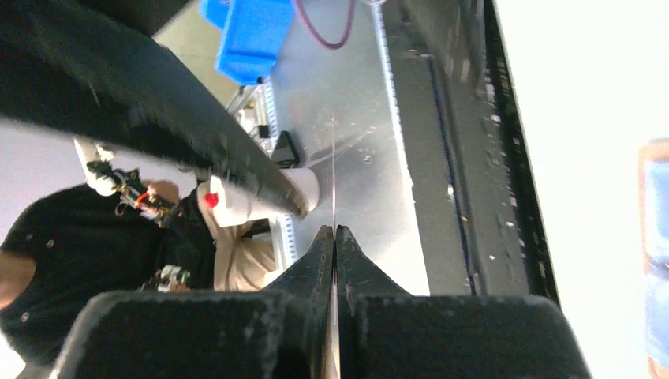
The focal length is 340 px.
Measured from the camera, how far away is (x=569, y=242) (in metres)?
0.266

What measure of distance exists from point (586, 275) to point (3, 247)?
1.172 metres

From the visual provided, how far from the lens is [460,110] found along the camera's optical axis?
335 mm

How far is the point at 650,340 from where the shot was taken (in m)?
0.225

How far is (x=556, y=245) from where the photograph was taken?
0.274 metres

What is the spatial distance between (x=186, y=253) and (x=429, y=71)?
0.884 metres

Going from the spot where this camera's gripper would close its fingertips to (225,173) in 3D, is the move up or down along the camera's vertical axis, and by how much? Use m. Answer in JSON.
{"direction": "up", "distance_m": 0.022}

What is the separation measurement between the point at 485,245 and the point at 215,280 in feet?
2.552

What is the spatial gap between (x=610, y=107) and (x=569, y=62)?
0.148 feet

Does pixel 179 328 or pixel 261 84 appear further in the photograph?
pixel 261 84

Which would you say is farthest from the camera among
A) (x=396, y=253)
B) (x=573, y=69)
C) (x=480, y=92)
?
(x=396, y=253)

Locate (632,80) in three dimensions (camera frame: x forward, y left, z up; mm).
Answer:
(224, -197, 73)

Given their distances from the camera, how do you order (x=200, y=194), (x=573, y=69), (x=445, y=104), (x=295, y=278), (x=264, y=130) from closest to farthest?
(x=295, y=278) < (x=573, y=69) < (x=445, y=104) < (x=264, y=130) < (x=200, y=194)

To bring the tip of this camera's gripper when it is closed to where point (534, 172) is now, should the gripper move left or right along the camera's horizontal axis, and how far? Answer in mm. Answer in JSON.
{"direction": "right", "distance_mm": 166}

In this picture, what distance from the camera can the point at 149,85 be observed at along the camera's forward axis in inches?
2.94

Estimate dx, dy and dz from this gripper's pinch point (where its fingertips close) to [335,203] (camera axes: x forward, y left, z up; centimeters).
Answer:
(39.5, 0.2, -0.2)

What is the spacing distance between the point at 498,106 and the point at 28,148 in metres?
2.109

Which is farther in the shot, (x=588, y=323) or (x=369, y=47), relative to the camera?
(x=369, y=47)

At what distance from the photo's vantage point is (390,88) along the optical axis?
41.0cm

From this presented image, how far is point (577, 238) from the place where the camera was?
0.261 meters

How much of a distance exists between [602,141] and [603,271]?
0.312 ft

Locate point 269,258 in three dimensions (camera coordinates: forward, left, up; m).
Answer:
(0.877, 0.175, -0.174)

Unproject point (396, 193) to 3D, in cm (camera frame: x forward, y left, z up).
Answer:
(42.2, -7.3, -0.2)

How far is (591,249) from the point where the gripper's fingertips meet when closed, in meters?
0.220

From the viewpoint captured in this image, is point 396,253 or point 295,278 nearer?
point 295,278

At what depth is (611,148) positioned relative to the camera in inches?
9.33

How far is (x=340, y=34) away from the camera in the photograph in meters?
0.488
